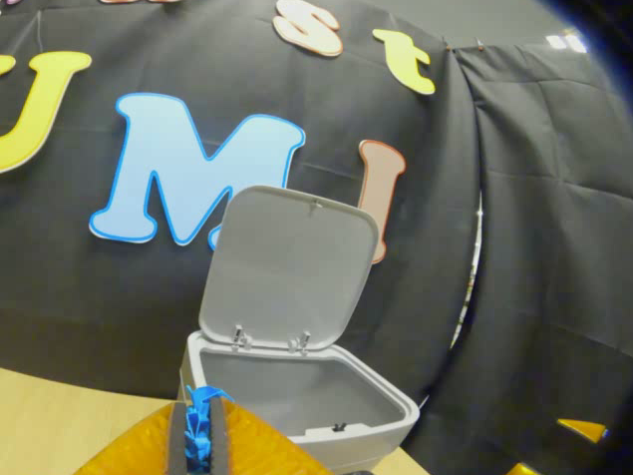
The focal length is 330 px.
The depth of the surface at (211, 274) is 35.2 cm.
The depth of the small blue crumpled paper at (200, 404) is 11.8 cm.
The depth of the surface at (383, 367) is 85.7 cm.
The depth of the grey desktop bin at (351, 451) is 21.2 cm.
The depth of the surface at (366, 207) is 77.4 cm.
The depth of the surface at (302, 396) is 42.3 cm.
Of the surface at (364, 438) and the surface at (205, 43), the more distant from the viewpoint is the surface at (205, 43).
